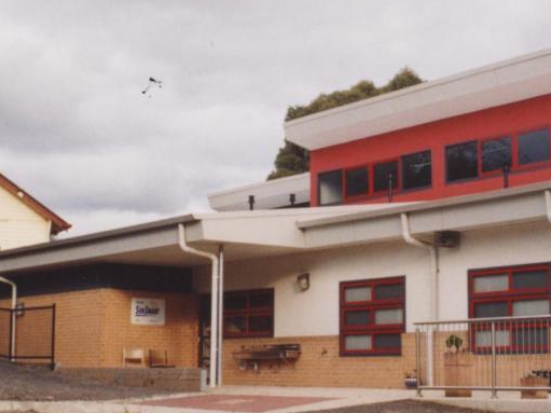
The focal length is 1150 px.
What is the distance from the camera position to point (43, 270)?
26743 mm

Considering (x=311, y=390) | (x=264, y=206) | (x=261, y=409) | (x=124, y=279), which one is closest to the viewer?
(x=261, y=409)

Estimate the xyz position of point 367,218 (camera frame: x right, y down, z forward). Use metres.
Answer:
(1.65, 0.21, 20.62)

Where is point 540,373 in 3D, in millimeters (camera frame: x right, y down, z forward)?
(3917, 2467, 16960)

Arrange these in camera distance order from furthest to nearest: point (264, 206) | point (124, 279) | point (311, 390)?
point (264, 206) > point (124, 279) > point (311, 390)

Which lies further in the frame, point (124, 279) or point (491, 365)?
point (124, 279)

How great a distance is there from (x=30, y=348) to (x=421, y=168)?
387 inches

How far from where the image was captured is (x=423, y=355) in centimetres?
1927

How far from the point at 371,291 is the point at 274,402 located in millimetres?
4665

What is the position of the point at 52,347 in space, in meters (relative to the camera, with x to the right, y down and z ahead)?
(-4.88, 3.09, 25.47)

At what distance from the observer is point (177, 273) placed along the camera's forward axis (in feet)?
83.7

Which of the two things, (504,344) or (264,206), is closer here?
(504,344)

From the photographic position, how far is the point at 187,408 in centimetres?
1603

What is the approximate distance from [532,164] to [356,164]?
5.17 m

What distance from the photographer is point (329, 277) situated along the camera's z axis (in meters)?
22.1

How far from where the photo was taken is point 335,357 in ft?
71.0

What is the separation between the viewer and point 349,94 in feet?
155

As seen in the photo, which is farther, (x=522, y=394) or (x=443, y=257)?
(x=443, y=257)

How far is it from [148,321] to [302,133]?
5.77m

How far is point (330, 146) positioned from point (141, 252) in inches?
237

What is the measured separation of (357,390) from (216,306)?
11.8ft

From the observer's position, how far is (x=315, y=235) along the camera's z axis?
21798 millimetres

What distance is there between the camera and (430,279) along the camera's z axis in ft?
65.6
